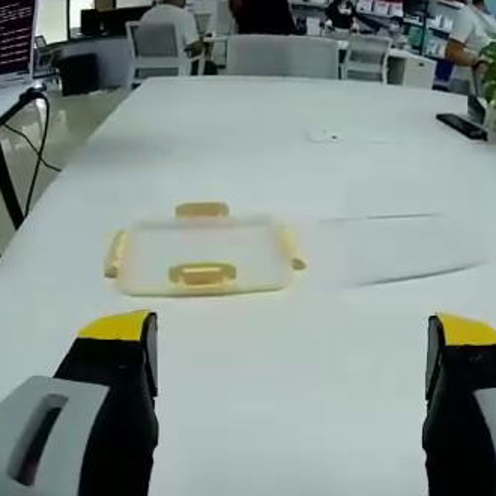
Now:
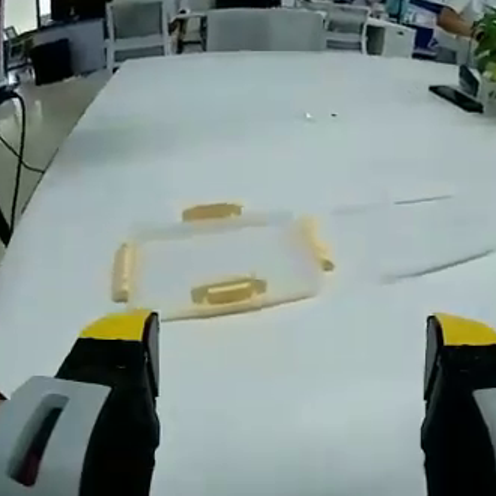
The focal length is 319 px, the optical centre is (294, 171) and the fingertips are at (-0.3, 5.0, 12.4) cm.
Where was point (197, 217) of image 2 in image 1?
[188, 214]
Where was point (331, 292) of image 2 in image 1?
[299, 288]
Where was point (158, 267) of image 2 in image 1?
[147, 251]
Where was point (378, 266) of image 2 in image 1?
[348, 270]
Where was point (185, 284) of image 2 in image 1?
[165, 265]
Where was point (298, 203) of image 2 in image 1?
[286, 211]
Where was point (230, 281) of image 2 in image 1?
[204, 264]
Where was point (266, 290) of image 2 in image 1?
[236, 278]
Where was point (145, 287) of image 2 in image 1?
[133, 268]
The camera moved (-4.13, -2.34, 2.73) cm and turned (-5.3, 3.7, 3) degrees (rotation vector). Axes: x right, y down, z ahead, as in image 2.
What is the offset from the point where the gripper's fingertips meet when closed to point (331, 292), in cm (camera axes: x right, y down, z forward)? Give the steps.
Match in image 1: (299, 288)
Lens distortion: small
Corrected for the turn = (299, 288) rotated by (5.3, -3.7, -3) degrees = (284, 256)
Parallax in x = 284 − 331 = -47 px
Pixels from centre = 284 − 294 = -10 px
Depth = (focal length × move right − pixels from centre × move ahead) / parallax = (319 × (-4.13) − (-10) × 2.73) / (-47) = (-1317.47 − (-27.3)) / (-47) = -1290.17 / (-47) = 27.5 cm
Right of the camera ≈ 3.4 cm
Down from the camera ≈ 11.0 cm
From the fingertips = (right, down, depth) − fingertips = (3.4, 11.0, 27.5) − (-0.3, 5.0, 12.4) = (3.7, 6.0, 15.1) cm
Would closing now pinch that exact spot? no
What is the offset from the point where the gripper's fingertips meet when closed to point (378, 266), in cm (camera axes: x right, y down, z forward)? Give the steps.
Match in image 1: (348, 270)
Lens distortion: small
Corrected for the turn = (348, 270) rotated by (5.3, -3.7, -3) degrees = (330, 235)
Parallax in x = 330 − 378 = -48 px
Pixels from centre = 330 − 294 = 36 px
Depth = (focal length × move right − pixels from centre × move ahead) / parallax = (319 × (-4.13) − 36 × 2.73) / (-48) = (-1317.47 − 98.28) / (-48) = -1415.75 / (-48) = 29.5 cm
Right of the camera ≈ 8.2 cm
Down from the camera ≈ 9.4 cm
From the fingertips = (right, down, depth) − fingertips = (8.2, 9.4, 29.5) − (-0.3, 5.0, 12.4) = (8.5, 4.4, 17.1) cm
Would closing now pinch that exact spot? no
